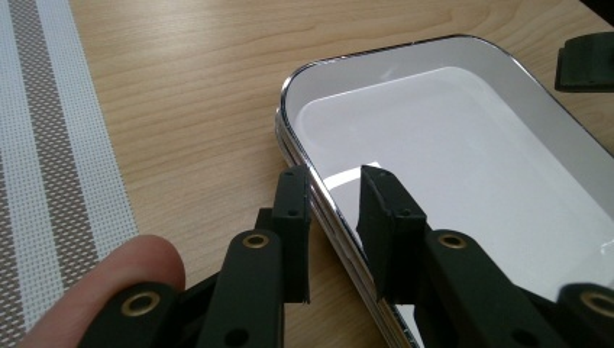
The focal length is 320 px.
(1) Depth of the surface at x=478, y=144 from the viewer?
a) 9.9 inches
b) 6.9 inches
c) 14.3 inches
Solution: b
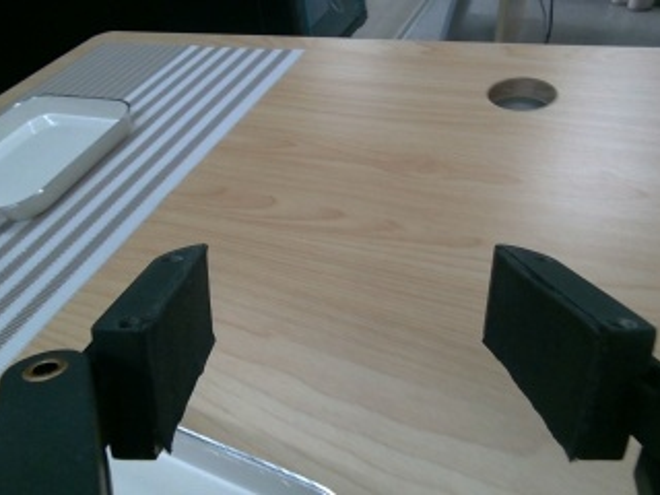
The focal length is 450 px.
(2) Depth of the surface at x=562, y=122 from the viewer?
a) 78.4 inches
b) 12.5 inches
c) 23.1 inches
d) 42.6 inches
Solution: b
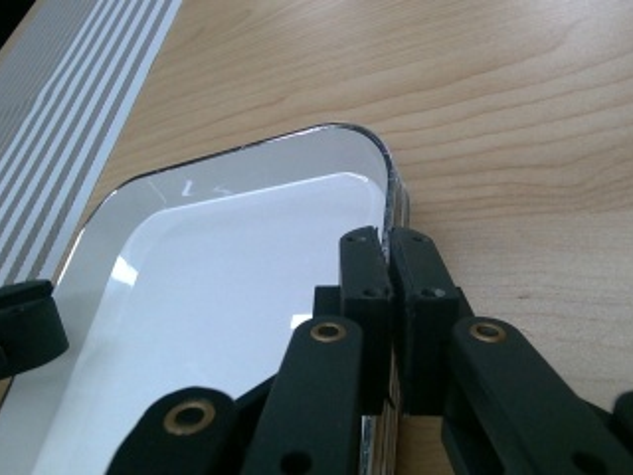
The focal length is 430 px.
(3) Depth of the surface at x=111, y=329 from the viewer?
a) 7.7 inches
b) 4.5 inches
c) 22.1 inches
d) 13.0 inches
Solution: a
